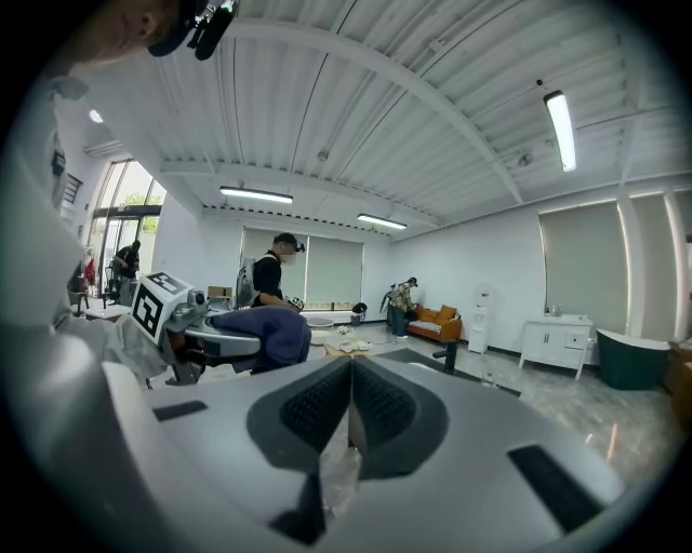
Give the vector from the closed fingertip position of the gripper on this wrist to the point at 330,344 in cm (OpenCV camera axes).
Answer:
(-26.3, 74.9, 171.8)

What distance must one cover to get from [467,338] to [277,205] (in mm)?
5084

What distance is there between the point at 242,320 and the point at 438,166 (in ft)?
8.73

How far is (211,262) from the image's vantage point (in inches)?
128.93

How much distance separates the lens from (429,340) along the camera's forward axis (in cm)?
330.6

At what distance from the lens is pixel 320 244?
457.1 centimetres

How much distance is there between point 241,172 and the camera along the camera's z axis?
73.38 inches

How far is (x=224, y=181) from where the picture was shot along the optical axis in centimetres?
219.1

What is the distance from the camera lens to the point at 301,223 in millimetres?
4142

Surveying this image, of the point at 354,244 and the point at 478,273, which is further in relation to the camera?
the point at 354,244

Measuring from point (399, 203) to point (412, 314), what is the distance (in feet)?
8.50

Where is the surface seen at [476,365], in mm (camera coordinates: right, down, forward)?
(1937, 1420, 2025)

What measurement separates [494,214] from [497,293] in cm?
156.2

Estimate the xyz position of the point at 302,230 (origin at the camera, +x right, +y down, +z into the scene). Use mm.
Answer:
(-1410, -1251, 4307)

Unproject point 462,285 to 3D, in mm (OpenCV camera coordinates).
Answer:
(2377, 216, 3187)

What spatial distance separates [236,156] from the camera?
1647 mm

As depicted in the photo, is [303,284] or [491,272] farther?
[303,284]

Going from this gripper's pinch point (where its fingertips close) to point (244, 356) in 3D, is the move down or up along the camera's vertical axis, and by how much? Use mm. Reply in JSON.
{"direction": "down", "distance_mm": 56}

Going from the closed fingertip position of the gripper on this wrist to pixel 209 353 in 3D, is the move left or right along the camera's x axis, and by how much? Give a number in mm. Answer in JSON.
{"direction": "left", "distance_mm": 175}

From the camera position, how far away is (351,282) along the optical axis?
16.273 feet

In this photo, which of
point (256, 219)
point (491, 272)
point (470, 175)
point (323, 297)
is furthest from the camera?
point (323, 297)

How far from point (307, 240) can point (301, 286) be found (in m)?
1.31

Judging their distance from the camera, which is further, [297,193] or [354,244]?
[354,244]

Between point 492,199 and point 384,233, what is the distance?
127.68 inches

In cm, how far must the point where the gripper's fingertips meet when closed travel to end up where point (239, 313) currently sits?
18.4

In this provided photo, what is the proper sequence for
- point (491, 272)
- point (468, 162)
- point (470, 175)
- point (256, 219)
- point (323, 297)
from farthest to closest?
point (323, 297) > point (256, 219) > point (491, 272) > point (470, 175) > point (468, 162)

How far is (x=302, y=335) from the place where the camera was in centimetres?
20.7
